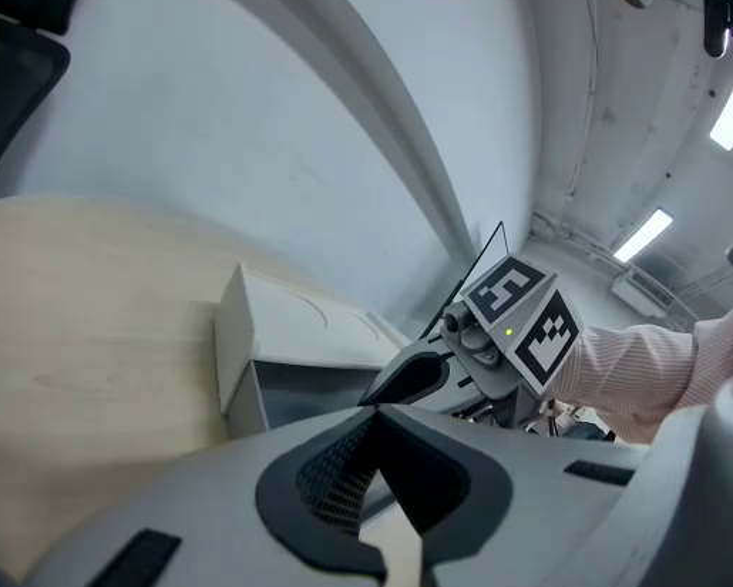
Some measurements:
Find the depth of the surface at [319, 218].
32.9 inches
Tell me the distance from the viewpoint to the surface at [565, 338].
4.7 inches
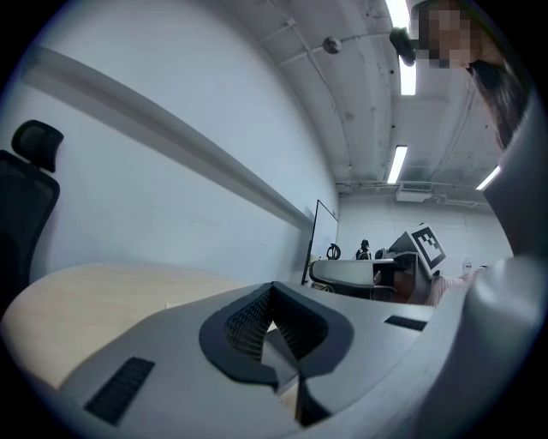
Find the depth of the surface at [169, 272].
20.9 inches
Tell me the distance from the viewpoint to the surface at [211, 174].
31.5 inches
